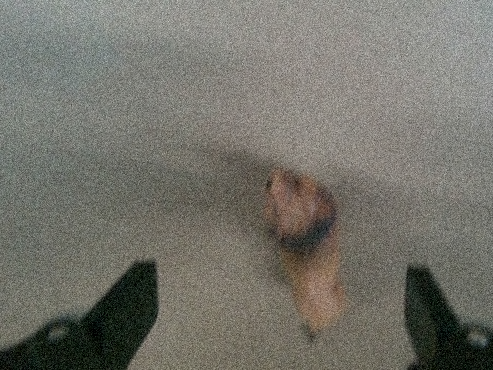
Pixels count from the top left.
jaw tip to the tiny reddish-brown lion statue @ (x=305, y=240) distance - 2.8 centimetres
